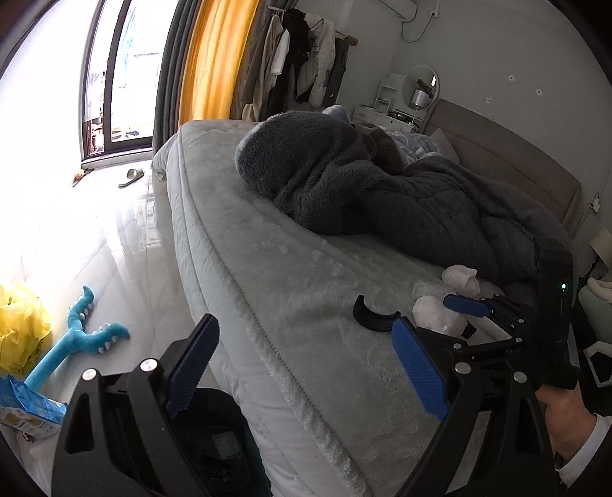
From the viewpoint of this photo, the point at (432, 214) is 15.5 inches away.
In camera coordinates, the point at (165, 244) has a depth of 34.0 inches.
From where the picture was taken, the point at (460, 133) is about 57.5 inches away.
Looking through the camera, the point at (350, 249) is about 13.9 inches away.
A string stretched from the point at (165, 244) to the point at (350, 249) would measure 32.7 inches.
